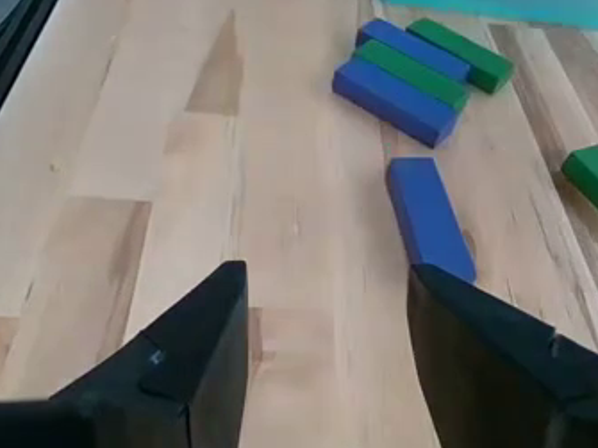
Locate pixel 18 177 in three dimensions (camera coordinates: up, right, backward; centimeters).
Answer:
(2.4, -14.2, -28.9)

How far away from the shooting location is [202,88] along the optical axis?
350 millimetres

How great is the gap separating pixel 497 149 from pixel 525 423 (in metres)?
0.298

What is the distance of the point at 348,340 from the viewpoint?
254 millimetres

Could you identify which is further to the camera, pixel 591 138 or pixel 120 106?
pixel 591 138

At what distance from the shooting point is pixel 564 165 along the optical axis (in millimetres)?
334

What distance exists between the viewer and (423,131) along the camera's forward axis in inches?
13.18

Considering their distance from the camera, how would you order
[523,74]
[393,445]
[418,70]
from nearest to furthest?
[393,445] → [418,70] → [523,74]

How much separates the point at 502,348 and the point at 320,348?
0.180 metres

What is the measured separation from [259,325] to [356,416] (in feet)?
0.178

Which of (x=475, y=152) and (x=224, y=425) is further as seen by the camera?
(x=475, y=152)

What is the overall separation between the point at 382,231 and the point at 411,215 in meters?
0.017

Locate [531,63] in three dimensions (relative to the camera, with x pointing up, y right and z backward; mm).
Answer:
(115, 165, -408)

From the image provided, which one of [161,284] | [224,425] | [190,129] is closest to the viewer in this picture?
[224,425]

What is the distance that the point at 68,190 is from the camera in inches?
11.35

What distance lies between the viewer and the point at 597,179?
31.9cm

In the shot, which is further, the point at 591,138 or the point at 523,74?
the point at 523,74

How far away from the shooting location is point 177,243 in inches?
10.84

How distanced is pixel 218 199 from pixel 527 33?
288 mm

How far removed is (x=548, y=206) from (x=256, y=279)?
0.169 m

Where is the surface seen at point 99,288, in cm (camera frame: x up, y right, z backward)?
(-2.8, -8.8, -25.5)

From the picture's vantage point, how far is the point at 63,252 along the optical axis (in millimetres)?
264

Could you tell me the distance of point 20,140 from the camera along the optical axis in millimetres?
306
